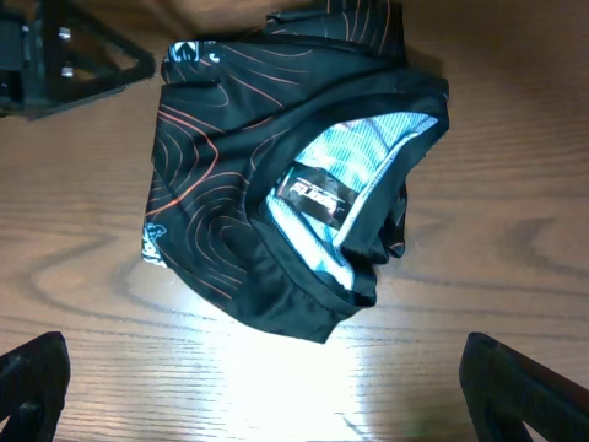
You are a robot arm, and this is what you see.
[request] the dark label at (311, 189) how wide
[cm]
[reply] ~3.3 centimeters.
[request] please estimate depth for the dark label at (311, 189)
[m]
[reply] ~0.281 meters.
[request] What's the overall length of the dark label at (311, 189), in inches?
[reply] ~2.1 inches.
